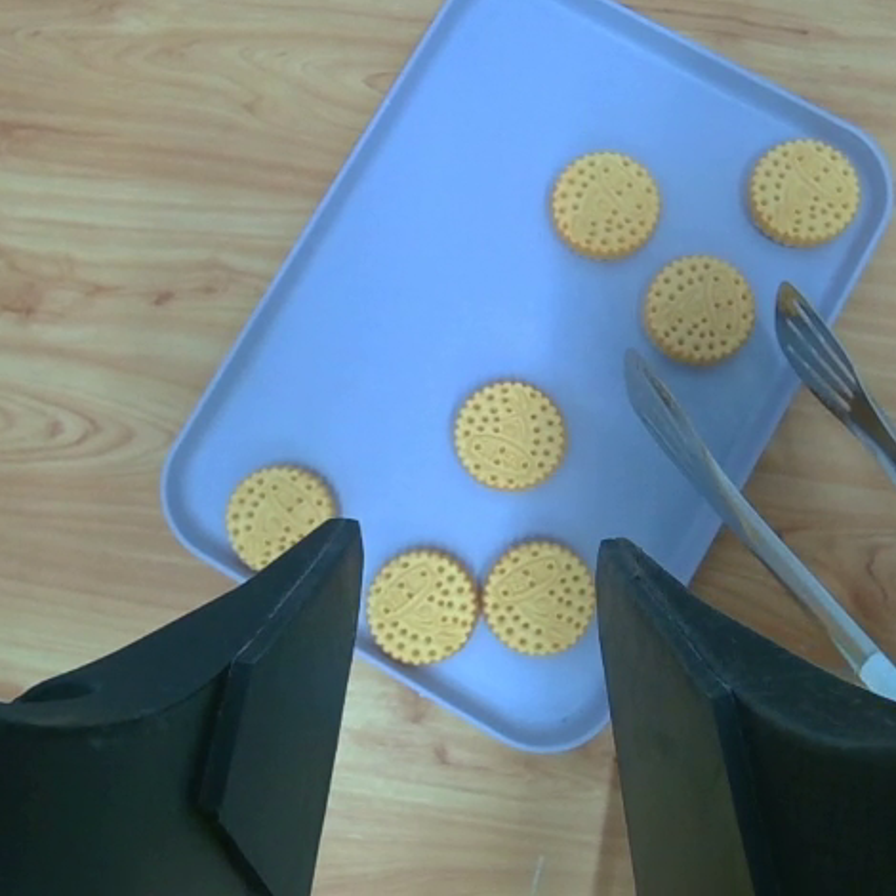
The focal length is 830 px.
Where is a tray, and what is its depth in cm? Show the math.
Pixel: (433, 296)
Edges: (413, 545), (694, 47)
Size in pixels = sqrt((694 - 413)^2 + (545 - 47)^2) = 572 px
True size ≈ 25.9 cm
Distance = focal length * true size / size in pixels = 830 * 25.9 / 572 = 37.6 cm
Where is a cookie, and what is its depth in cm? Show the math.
Pixel: (603, 201)
Edges: (551, 205), (658, 205)
Size in pixels = 658 - 551 = 107 px
True size ≈ 4.8 cm
Distance = focal length * true size / size in pixels = 830 * 4.8 / 107 = 37.2 cm
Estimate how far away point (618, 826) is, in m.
0.35
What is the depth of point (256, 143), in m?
0.39
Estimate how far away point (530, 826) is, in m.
0.35
